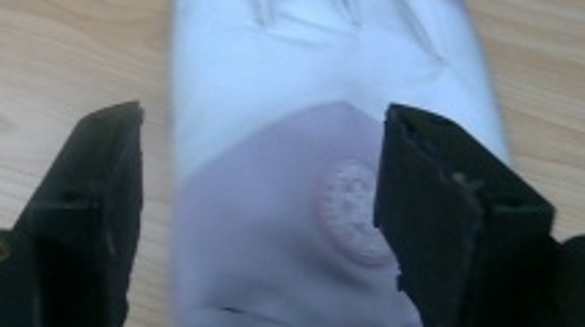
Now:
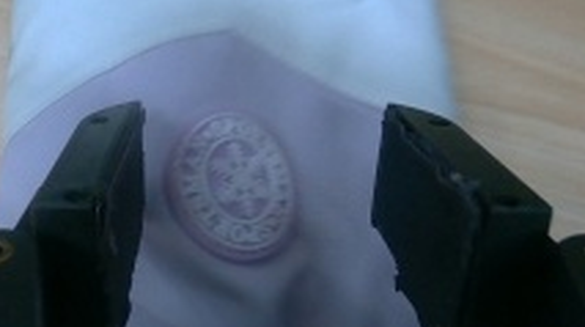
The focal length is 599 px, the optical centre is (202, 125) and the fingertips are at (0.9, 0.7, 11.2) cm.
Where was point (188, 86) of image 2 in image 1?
[318, 141]
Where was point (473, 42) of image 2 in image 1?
[518, 108]
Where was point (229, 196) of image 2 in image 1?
[358, 218]
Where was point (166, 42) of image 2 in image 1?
[300, 112]
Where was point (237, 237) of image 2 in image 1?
[365, 248]
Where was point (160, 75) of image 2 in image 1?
[298, 134]
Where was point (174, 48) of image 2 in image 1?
[306, 115]
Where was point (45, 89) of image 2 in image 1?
[203, 145]
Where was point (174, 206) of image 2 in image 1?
[322, 226]
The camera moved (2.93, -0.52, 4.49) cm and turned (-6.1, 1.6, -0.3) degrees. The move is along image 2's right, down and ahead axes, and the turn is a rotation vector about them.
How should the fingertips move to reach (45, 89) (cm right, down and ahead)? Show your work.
In image 1: (203, 145)
Lens distortion: small
With the camera's turn undone = (203, 145) rotated by (6.1, -1.6, 0.3) degrees = (186, 81)
Shift in x = 186 − 45 = 141 px
Pixels from centre = 186 − 202 = -16 px
Depth = (focal length × move right − pixels from centre × move ahead) ÷ shift = (599 × 2.93 − (-16) × 4.49) ÷ 141 = (1755.07 − (-71.84)) ÷ 141 = 1826.91 ÷ 141 = 13.0 cm
Right of the camera = (x − centre x) × depth ÷ focal length = (45 − 202) × 13.0 ÷ 599 = -3.4 cm
Down from the camera = (y − centre y) × depth ÷ focal length = (89 − 125) × 13.0 ÷ 599 = -0.8 cm
Offset = (right, down, depth) − fingertips = (-3.4, -0.8, 13.0) − (0.9, 0.7, 11.2) = (-4.3, -1.5, 1.8) cm
Between the fingers? no
